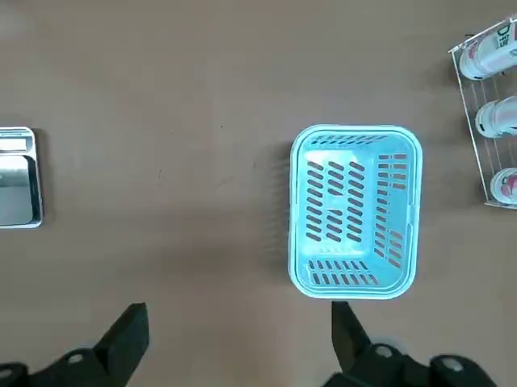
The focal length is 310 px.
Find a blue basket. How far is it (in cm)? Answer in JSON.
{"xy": [356, 175], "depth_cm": 62.8}
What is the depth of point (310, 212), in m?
0.638
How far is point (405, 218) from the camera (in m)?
0.506
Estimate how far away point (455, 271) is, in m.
0.645
